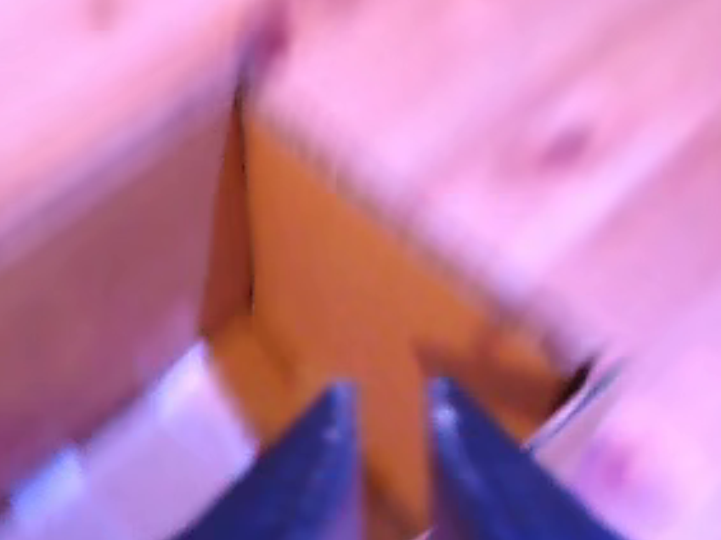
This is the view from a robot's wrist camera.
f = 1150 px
Depth reading at the point at (156, 449)?
=> I'd estimate 43.5 centimeters.
How far away does the point at (42, 21) sit from the point where this was shot?
=> It's roughly 57.7 centimeters from the lens.
Is the point at (602, 123) more in the foreground than the point at (105, 413)? Reply YES or NO.
=> NO
What's the range from the camera to the point at (648, 301)?
=> Estimated at 48.7 centimeters.
Depth estimate for the point at (286, 268), please.
=> Depth: 40.8 centimeters.
What's the depth of the point at (421, 57) in this frame?
=> The depth is 56.9 centimeters.
What's the spatial distance between the point at (648, 301) and the point at (602, 123)?
=> Roughly 10.2 centimeters.
